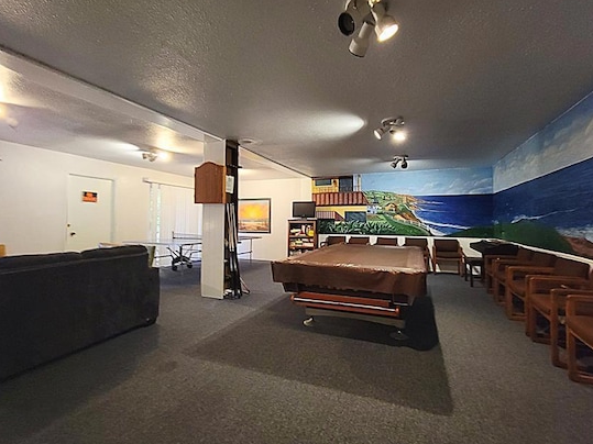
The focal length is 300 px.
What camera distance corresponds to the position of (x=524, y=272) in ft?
12.4

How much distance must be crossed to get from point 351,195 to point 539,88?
538cm

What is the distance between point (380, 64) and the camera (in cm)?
241

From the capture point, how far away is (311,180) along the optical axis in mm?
8795

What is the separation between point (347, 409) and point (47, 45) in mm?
3394

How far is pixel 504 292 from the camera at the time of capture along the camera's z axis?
458 centimetres

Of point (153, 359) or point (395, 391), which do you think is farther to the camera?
point (153, 359)

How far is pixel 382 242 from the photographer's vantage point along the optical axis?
24.4ft

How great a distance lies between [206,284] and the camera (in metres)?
4.89

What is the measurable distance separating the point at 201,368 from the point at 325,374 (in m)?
1.03

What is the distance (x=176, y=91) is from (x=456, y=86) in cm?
275

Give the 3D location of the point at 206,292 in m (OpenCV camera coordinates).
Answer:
(-1.46, 1.14, 4.88)

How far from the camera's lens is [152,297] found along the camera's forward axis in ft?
11.8

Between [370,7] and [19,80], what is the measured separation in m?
3.27

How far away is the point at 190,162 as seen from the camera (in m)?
6.74

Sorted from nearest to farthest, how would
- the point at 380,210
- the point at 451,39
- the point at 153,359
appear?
1. the point at 451,39
2. the point at 153,359
3. the point at 380,210

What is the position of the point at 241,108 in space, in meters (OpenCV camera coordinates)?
(-0.64, -1.32, 3.43)

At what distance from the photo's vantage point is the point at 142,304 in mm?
3473

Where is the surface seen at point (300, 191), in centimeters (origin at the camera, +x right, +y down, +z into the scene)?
(13, -93, 897)

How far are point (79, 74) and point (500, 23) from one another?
333 cm

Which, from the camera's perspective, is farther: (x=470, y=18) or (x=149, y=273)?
(x=149, y=273)

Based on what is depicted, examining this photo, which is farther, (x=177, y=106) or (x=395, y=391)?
(x=177, y=106)

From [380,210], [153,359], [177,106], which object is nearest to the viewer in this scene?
[153,359]
